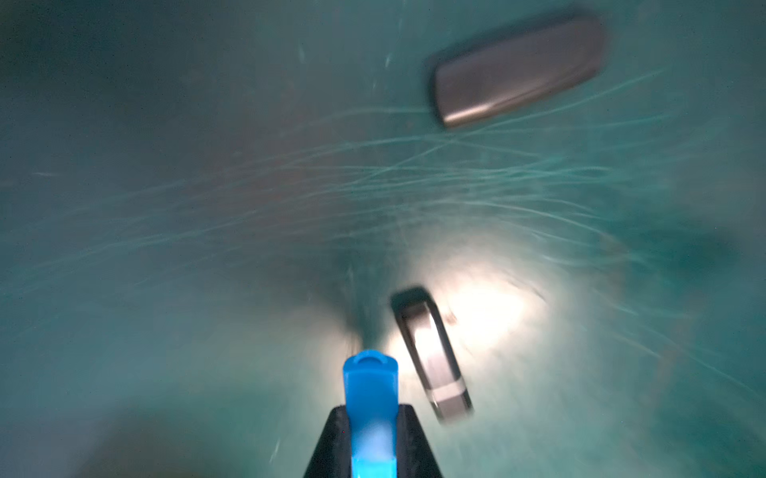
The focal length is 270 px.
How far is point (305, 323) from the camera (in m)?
0.120
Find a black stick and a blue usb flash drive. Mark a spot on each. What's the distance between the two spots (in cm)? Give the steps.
Black stick: at (431, 355), depth ≈ 11.6 cm
Blue usb flash drive: at (370, 384), depth ≈ 8.4 cm
Offset across the image ≈ 2.5 cm
Depth offset = 11.6 - 8.4 = 3.2 cm
Total distance = sqrt(offset across the image^2 + depth offset^2) = sqrt(2.5^2 + 3.2^2) = 4.1 cm
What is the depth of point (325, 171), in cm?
10.0
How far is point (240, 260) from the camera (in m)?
0.111
